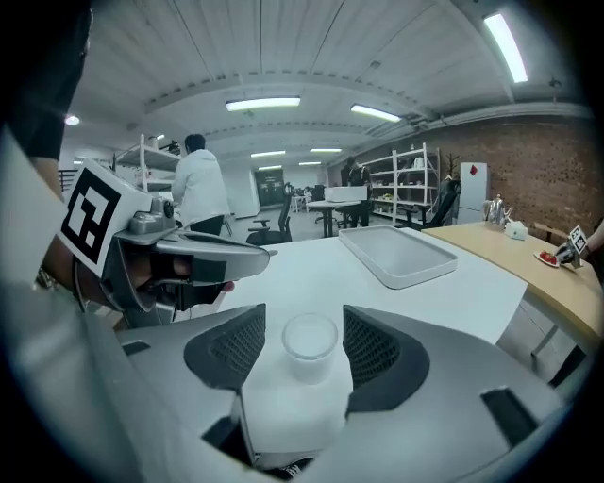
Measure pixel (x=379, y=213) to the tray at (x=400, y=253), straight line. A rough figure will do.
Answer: 15 feet
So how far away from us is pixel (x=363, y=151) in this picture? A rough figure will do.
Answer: 17 feet
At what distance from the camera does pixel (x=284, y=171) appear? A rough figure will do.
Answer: 18 feet
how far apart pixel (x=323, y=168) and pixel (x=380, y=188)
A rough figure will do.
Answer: 8 feet
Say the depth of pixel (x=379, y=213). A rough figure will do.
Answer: 14 feet
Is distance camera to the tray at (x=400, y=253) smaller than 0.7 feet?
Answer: no
